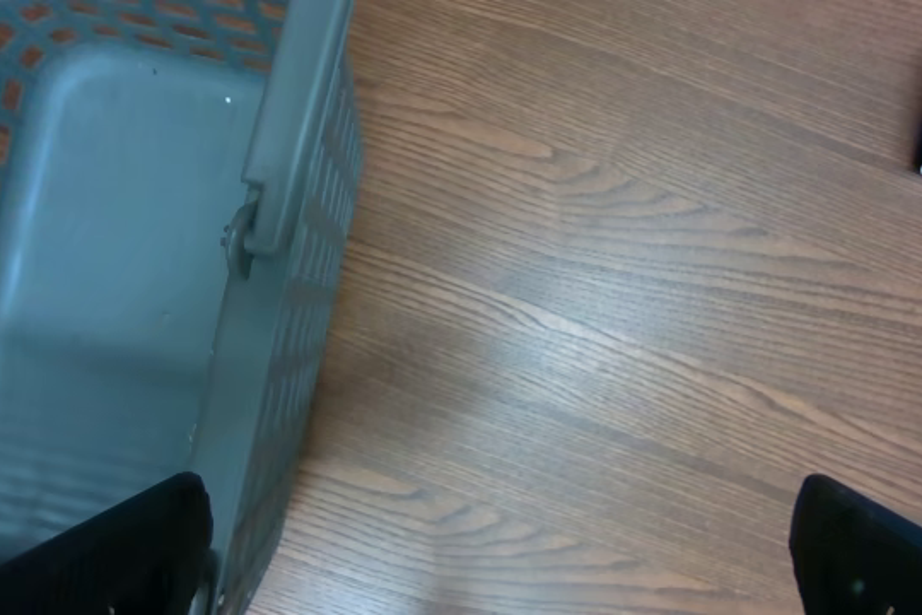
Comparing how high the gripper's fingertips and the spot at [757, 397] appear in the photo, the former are lower.
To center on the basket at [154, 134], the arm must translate left.
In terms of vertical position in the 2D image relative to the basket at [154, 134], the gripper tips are further down.
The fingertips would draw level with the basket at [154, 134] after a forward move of 13.7 in.
